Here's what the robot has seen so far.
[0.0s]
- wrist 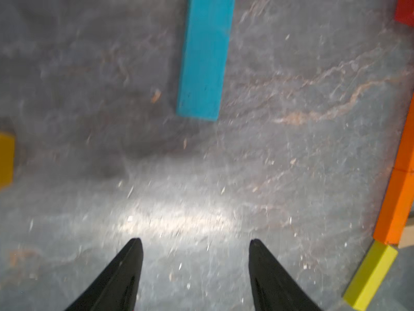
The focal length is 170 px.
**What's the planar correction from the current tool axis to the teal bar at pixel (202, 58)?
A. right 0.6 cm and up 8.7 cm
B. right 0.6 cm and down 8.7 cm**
A. right 0.6 cm and up 8.7 cm

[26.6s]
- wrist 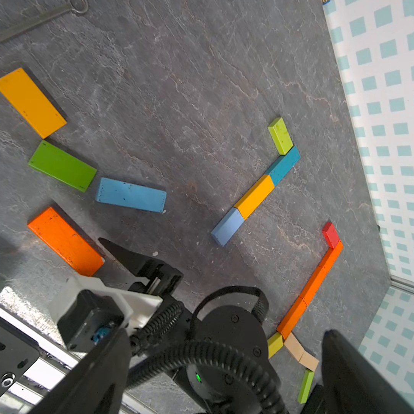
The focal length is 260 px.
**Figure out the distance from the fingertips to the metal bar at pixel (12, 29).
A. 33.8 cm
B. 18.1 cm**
A. 33.8 cm

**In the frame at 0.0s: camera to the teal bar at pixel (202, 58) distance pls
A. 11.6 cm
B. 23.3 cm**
A. 11.6 cm

